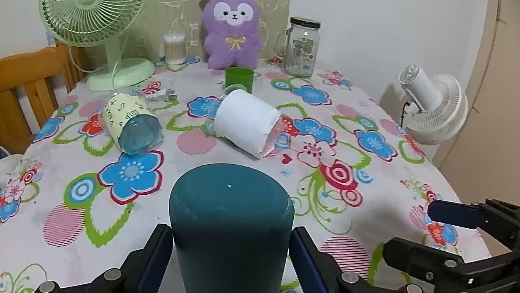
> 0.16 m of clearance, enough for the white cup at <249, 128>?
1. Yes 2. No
1. Yes
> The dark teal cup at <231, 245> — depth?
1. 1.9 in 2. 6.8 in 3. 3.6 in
3. 3.6 in
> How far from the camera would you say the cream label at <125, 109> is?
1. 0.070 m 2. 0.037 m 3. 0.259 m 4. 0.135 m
3. 0.259 m
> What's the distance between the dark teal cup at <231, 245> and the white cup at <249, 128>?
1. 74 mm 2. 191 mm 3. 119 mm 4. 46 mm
2. 191 mm
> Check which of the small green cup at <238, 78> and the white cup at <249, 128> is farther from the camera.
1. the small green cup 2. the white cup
1. the small green cup
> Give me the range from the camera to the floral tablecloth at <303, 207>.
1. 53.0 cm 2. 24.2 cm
2. 24.2 cm
